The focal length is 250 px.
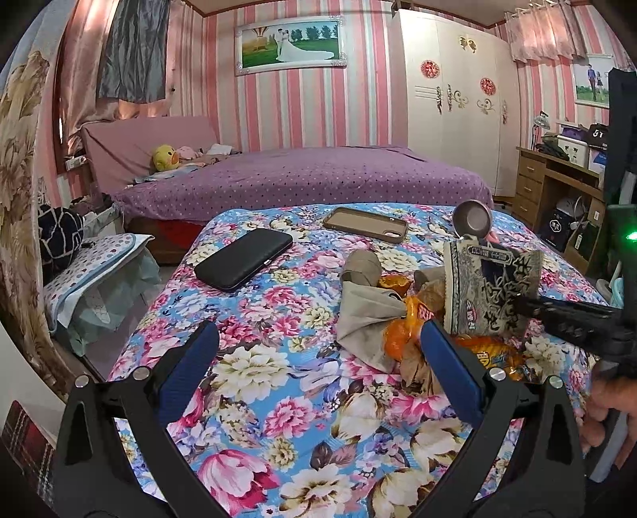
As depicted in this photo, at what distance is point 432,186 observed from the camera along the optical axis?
1005 mm

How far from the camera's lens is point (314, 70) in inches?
90.17

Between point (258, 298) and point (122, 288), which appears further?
point (122, 288)

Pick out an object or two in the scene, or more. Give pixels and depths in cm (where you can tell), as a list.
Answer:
- small side table (96, 259)
- wooden desk (557, 187)
- floral cover (255, 383): 17.5 cm
- brown phone case (366, 229): 42.7 cm
- black case (245, 263): 32.7 cm
- purple bed (303, 175): 104.2 cm

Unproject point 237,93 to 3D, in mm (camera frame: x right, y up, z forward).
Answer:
(-979, 1932, 2402)

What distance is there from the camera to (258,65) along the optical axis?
2230 millimetres

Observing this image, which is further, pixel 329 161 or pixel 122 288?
pixel 329 161

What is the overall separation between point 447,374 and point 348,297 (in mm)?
145

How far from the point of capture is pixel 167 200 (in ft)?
3.45

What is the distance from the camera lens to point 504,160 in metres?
2.10

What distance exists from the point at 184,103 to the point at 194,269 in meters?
2.71

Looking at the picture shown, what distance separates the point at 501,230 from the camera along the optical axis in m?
0.41

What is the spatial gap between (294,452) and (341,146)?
2987 millimetres

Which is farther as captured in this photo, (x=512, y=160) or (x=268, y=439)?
(x=512, y=160)

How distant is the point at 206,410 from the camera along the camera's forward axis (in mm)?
151

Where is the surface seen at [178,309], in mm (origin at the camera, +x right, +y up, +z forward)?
(-165, -66, 254)

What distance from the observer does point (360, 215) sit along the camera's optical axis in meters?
0.47

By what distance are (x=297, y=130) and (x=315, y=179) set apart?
1996mm
